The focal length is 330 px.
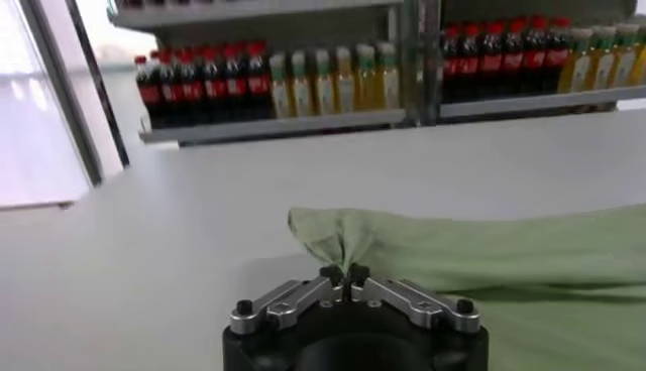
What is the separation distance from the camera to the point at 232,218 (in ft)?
1.259

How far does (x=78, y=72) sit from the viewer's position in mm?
1633

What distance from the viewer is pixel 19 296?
0.951ft

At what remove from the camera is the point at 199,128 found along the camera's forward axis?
1.098 meters

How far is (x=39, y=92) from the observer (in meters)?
1.667

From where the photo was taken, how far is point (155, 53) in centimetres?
112.8

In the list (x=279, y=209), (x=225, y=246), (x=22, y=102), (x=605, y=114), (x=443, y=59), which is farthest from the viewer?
(x=22, y=102)

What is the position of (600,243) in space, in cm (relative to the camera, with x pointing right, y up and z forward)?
(23.6, -4.5, 28.1)

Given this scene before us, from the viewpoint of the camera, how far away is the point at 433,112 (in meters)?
1.013

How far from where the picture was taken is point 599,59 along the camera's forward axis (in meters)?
1.066

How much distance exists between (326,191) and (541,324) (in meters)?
0.262

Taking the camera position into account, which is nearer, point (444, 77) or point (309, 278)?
point (309, 278)

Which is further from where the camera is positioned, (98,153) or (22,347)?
(98,153)

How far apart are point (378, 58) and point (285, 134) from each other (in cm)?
43.7

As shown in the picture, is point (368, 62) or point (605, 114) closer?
point (605, 114)

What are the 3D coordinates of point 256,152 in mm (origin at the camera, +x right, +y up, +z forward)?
(-117, 67, 590)

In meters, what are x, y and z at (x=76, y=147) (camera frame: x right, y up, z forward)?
(-1.314, 0.230, 1.755)

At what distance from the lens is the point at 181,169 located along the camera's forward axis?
543 millimetres

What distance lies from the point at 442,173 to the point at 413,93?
0.663 metres

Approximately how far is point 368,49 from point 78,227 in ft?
3.047

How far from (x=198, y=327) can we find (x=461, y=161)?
1.326ft

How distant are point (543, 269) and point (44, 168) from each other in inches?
92.72

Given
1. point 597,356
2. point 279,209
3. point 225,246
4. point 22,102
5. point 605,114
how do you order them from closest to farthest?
point 597,356, point 225,246, point 279,209, point 605,114, point 22,102
